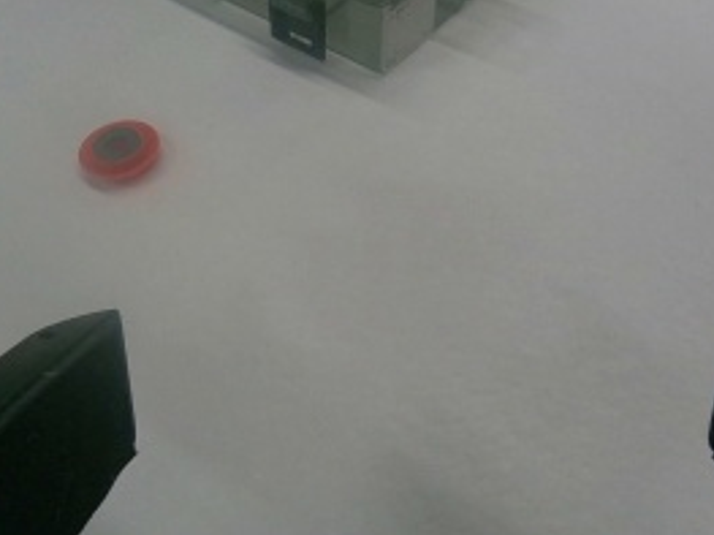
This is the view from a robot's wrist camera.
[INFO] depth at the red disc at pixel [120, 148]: 0.215 m.
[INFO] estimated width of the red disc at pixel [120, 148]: 0.030 m.
